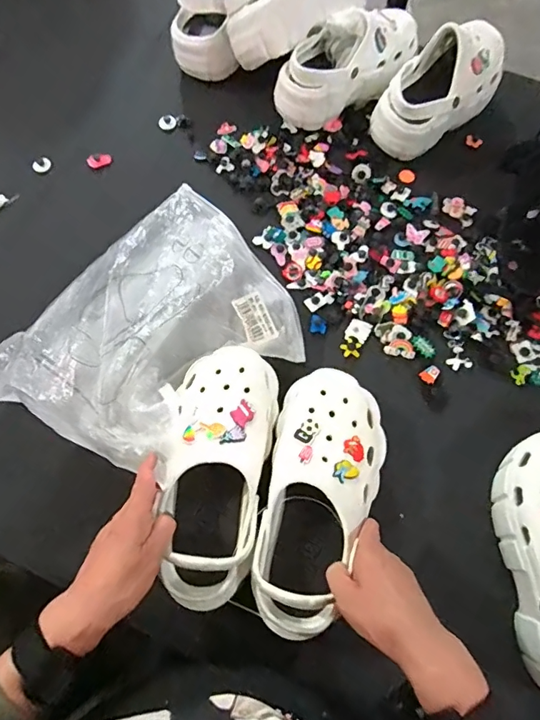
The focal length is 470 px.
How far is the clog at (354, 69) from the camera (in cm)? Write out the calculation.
Edges: (273, 100), (416, 24)
Physical span ≈ 24.4 cm
Span in the image = sqrt((416 - 273)^2 + (100 - 24)^2) = 162 px
Distance = focal length * physical span / span in the image = 470 * 24.4 / 162 = 70.8 cm
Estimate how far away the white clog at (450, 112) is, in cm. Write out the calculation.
Edges: (498, 30), (382, 151)
Physical span ≈ 24.8 cm
Span in the image = sqrt((498 - 382)^2 + (151 - 30)^2) = 168 px
Distance = focal length * physical span / span in the image = 470 * 24.8 / 168 = 69.4 cm
